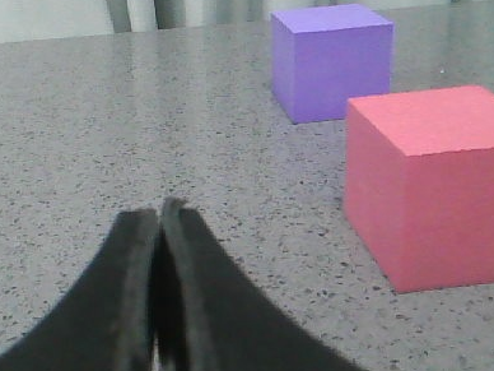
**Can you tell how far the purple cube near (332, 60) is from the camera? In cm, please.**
38.2 cm.

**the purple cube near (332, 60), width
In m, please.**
0.079 m.

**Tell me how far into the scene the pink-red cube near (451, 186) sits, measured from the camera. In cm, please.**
22.5 cm.

